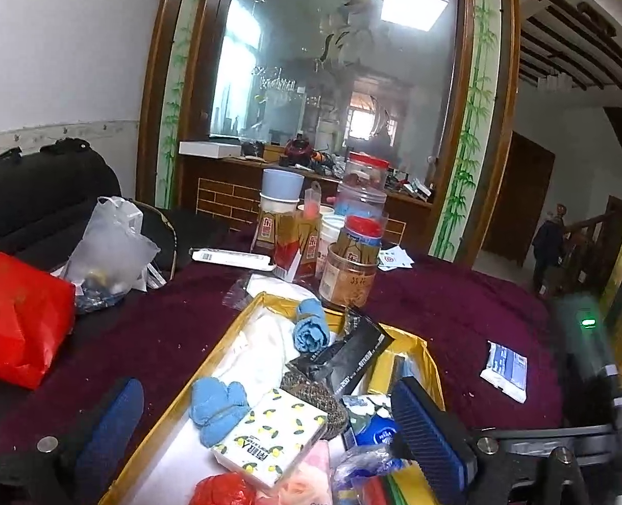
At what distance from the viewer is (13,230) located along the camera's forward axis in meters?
0.700

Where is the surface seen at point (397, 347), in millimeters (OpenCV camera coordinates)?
(116, 121, 389)

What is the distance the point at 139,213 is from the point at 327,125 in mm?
959

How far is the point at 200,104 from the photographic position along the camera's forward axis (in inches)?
56.41

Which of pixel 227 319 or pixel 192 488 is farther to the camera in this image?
pixel 227 319

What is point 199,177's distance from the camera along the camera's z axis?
1.443 meters

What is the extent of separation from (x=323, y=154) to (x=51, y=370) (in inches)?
52.33

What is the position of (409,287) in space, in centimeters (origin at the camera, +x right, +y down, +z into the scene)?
(21.0, 7.0, 63.7)

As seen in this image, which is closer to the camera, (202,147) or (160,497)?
(160,497)

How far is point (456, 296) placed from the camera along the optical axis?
2.154 feet

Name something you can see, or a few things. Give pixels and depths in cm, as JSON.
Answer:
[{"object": "lemon-print tissue pack", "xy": [270, 439], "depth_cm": 18.8}, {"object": "shallow gold-rimmed cardboard tray", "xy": [129, 472], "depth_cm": 14.4}, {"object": "small white-and-blue wipes packet", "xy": [504, 370], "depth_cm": 39.7}, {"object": "round worktop", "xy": [170, 324], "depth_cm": 34.9}]

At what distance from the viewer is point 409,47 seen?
124.7 centimetres

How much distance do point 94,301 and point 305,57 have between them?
141.3cm

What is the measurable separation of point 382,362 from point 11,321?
724 millimetres

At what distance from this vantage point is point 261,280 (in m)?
0.505

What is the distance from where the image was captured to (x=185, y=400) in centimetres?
22.3

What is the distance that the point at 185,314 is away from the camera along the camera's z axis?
37.5 cm

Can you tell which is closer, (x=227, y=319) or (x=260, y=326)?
(x=260, y=326)
